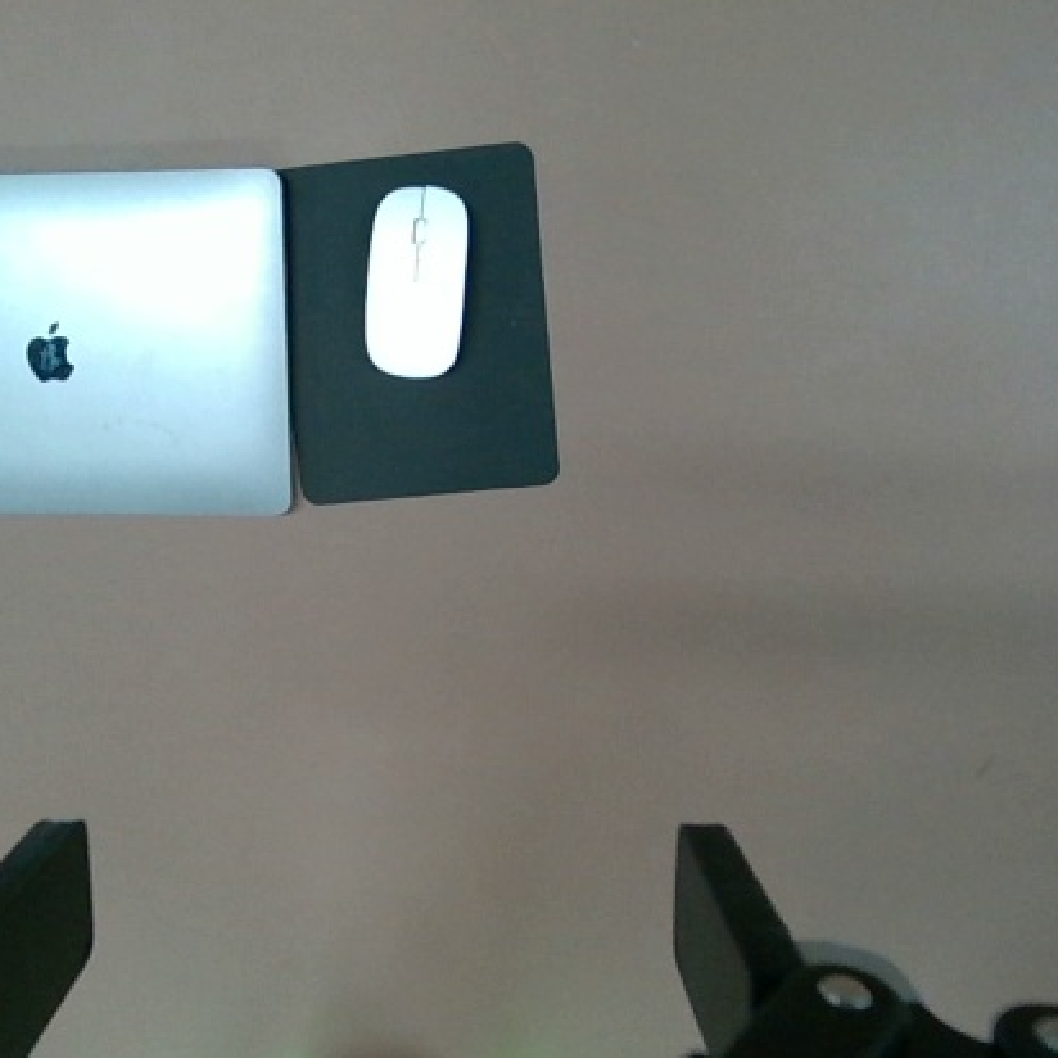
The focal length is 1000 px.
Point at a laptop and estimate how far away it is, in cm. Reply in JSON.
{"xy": [52, 345], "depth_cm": 61.9}
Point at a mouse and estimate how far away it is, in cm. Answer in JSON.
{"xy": [422, 224], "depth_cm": 59.1}
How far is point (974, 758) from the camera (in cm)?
64.5
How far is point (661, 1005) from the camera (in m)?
0.69
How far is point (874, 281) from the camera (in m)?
0.60
